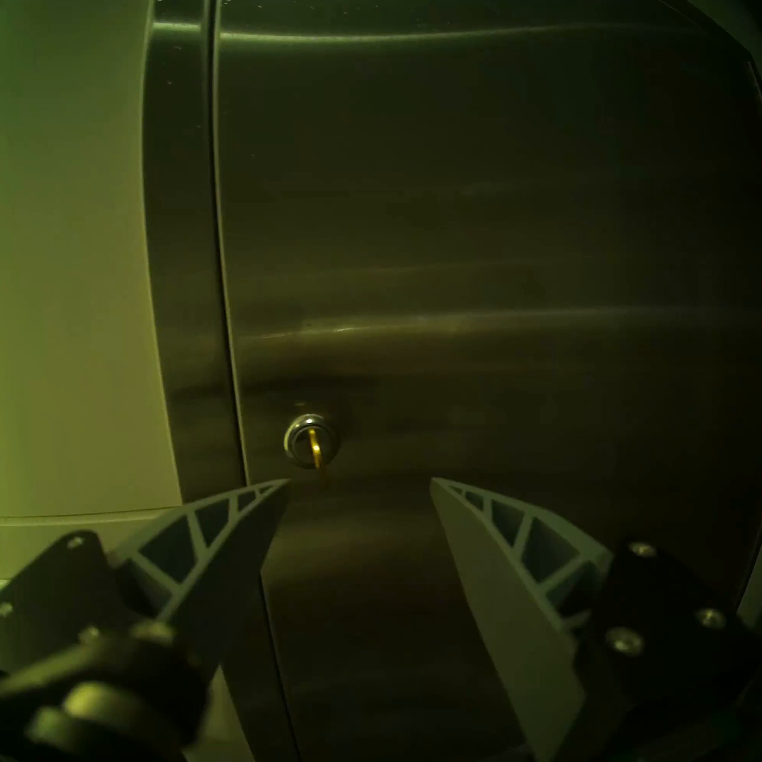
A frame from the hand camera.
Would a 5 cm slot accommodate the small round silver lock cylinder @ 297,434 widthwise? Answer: yes
